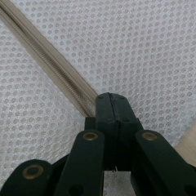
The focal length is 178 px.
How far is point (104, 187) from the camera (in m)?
0.087
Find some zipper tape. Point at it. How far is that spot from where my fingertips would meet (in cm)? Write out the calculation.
Where the fingertips would meet: pixel (108, 108), depth: about 11.2 cm
Zipper tape: pixel (44, 52), depth: about 10.0 cm
Forward = object depth - fingertip depth = 10.0 - 11.2 = -1.2 cm
Right of the fingertips: about -3.7 cm
Down from the fingertips: about -3.2 cm
Straight-line distance = sqrt(forward^2 + right^2 + down^2) = sqrt((-1.2)^2 + (-3.7)^2 + (-3.2)^2) = 5.0 cm
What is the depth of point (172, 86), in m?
0.092
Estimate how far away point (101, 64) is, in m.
0.098
